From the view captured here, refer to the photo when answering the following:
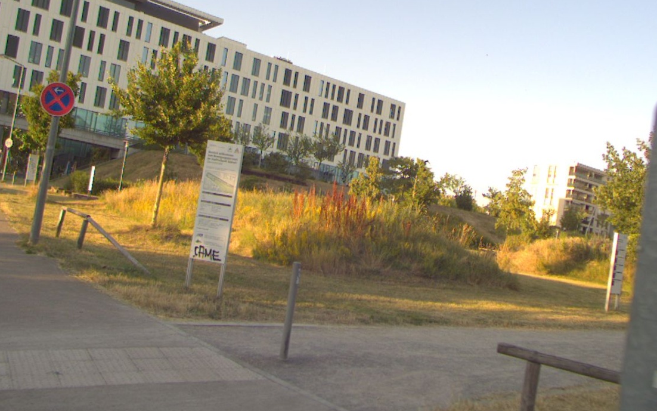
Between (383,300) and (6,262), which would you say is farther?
(383,300)

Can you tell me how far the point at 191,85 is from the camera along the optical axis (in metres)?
15.8

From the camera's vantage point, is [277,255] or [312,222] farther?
[312,222]

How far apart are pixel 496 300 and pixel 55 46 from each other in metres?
77.9

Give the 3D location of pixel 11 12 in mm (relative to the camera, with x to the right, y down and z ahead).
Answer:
(-39797, -23350, 73975)

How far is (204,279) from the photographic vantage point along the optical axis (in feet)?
32.8

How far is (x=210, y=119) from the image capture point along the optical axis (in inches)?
646

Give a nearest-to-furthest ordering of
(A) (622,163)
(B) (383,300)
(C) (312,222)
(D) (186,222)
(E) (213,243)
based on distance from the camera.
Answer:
(E) (213,243) < (B) (383,300) < (C) (312,222) < (D) (186,222) < (A) (622,163)

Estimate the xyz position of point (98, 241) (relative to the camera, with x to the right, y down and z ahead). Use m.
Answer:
(-5.36, 0.80, 13.74)

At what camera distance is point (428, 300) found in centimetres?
1217

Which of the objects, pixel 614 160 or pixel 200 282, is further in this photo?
pixel 614 160

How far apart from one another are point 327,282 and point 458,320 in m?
3.22

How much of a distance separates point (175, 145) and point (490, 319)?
32.5 feet

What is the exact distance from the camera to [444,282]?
1509cm

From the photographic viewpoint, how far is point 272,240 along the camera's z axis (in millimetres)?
15241

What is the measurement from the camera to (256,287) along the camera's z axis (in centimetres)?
1014

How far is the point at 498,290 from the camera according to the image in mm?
16450

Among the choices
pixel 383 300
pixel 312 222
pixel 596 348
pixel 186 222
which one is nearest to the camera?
pixel 596 348

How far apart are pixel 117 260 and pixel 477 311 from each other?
693 cm

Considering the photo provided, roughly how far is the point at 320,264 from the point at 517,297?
5.64 metres

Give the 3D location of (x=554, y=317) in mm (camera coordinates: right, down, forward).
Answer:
(4833, 2288, 12563)

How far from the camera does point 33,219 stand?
1623 cm

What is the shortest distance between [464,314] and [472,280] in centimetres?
577
